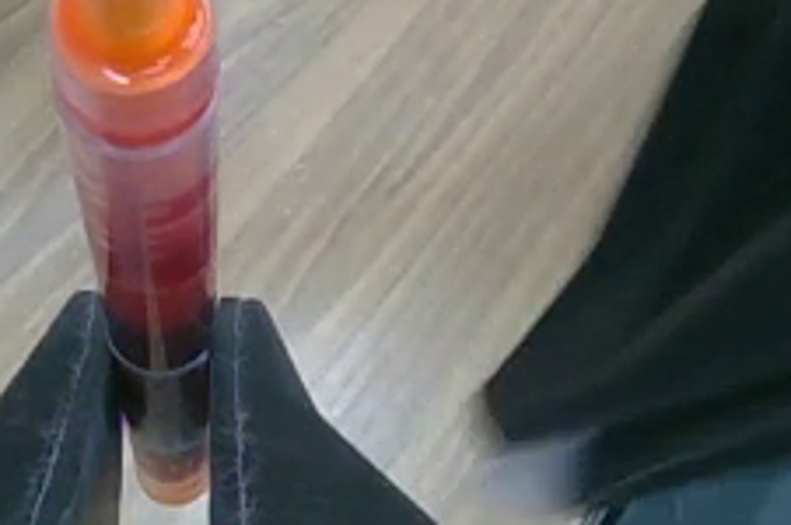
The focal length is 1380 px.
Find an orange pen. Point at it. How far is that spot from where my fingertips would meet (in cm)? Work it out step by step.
Where the fingertips would meet: pixel (171, 326), depth ~ 14.9 cm
Orange pen: pixel (131, 12), depth ~ 8.0 cm
Ahead = object depth - fingertip depth = 8.0 - 14.9 = -6.9 cm
Right of the fingertips ~ 0.1 cm
Down from the fingertips ~ -2.7 cm
Straight-line distance = sqrt(ahead**2 + right**2 + down**2) = sqrt((-6.9)**2 + 0.1**2 + (-2.7)**2) = 7.4 cm
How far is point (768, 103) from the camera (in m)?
0.173
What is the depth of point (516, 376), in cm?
21.4
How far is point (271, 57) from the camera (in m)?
0.429
